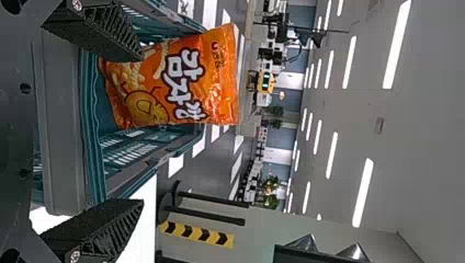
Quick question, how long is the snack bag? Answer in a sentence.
The object referred to as the snack bag is roughly 222 millimeters long.
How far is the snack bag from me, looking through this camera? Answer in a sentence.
The camera's distance to the snack bag comes out to 382 millimeters.
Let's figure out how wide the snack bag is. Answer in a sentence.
From the image, the width of the snack bag is estimated at 136 millimeters.
